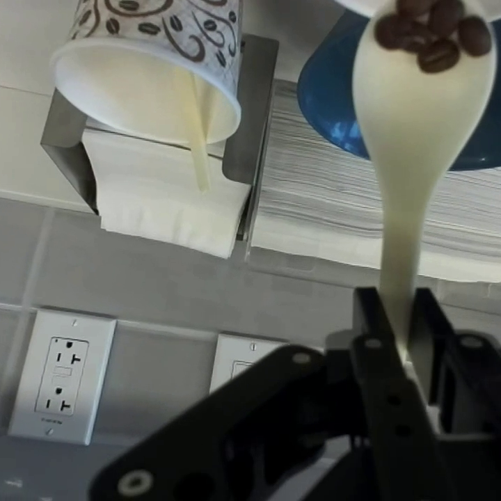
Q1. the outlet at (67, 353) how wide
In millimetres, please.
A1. 69 millimetres

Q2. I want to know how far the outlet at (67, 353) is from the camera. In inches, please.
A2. 18.1 inches

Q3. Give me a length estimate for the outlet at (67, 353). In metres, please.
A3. 0.110 metres

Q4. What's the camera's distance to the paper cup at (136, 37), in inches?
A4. 8.1 inches

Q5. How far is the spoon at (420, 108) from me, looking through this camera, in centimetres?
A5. 16.0 centimetres

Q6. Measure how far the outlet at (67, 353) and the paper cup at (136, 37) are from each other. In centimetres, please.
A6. 34.1 centimetres

